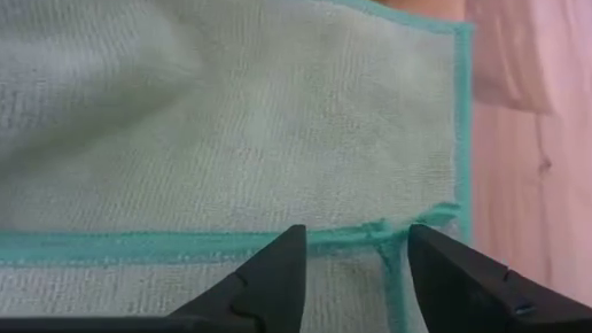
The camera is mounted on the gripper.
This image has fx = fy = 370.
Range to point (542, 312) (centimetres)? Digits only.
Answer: 5.4
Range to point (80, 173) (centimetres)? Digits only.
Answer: 12.8
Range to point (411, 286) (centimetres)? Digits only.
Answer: 12.2
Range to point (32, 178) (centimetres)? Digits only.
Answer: 12.4
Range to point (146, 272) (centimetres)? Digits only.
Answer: 11.8
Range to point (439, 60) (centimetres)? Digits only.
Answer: 16.4
